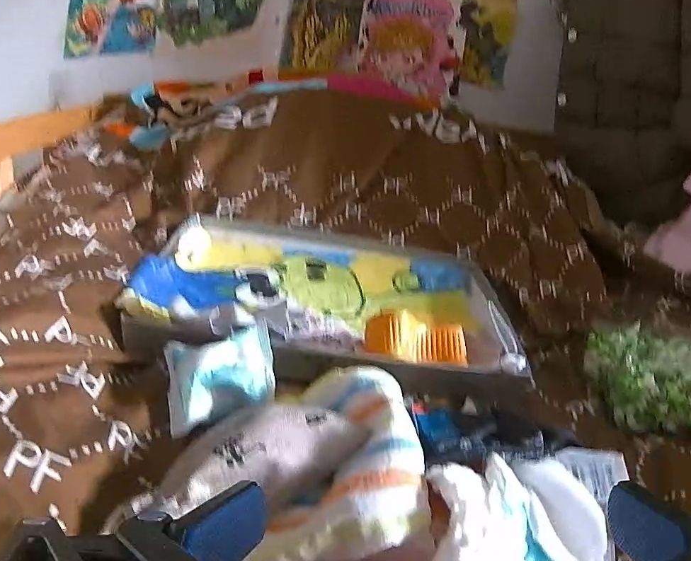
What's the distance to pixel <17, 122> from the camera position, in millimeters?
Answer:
Approximately 674 mm.
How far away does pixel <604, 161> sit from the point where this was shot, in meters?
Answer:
Approximately 0.856 m.
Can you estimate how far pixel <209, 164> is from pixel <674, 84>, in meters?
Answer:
Approximately 0.774 m.
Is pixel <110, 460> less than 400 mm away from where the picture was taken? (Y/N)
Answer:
Y.
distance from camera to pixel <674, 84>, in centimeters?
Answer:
Approximately 75.9 cm.
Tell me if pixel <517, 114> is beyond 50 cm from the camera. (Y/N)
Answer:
Y.
